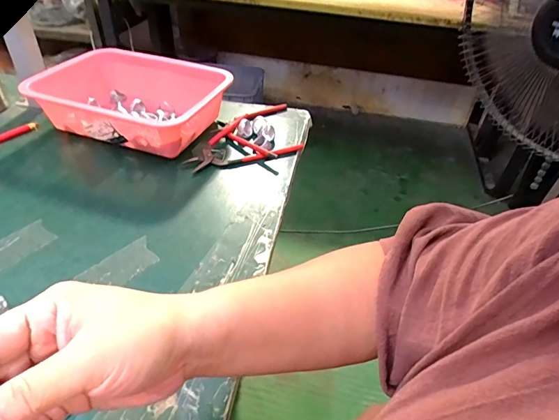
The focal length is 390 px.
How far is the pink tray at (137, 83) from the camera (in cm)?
59.1
